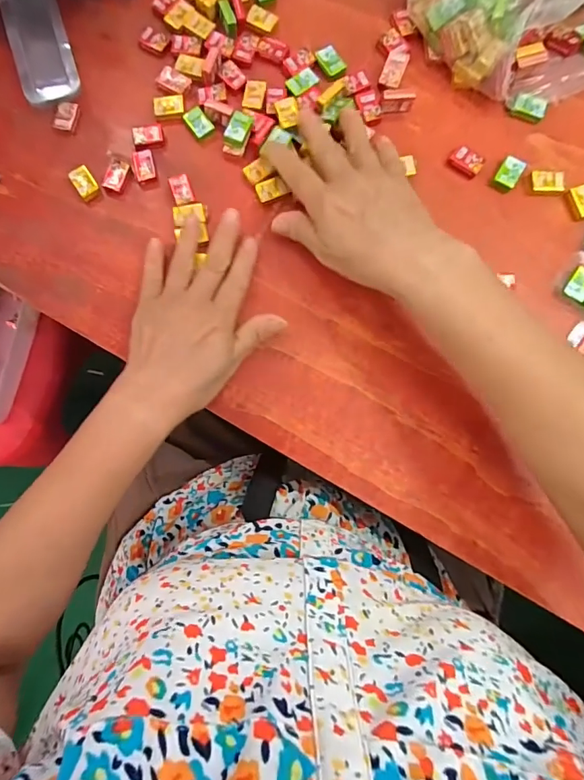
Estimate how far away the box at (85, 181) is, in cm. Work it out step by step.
Endpoints: (74, 168), (94, 198)
True span ~ 3.1 cm
Span in the image = sqrt((94 - 74)**2 + (198 - 168)**2) = 36 px
Focal length ~ 430 px
Distance = focal length * true span / span in the image = 430 * 3.1 / 36 = 37.0 cm
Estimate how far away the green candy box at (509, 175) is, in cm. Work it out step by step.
Endpoints: (517, 157), (500, 189)
True span ~ 2.9 cm
Span in the image = sqrt((517 - 500)**2 + (189 - 157)**2) = 36 px
Distance = focal length * true span / span in the image = 430 * 2.9 / 36 = 34.6 cm
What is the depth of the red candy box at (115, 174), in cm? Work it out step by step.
Endpoints: (121, 160), (110, 192)
True span ~ 2.8 cm
Span in the image = sqrt((121 - 110)**2 + (192 - 160)**2) = 34 px
Distance = focal length * true span / span in the image = 430 * 2.8 / 34 = 35.4 cm
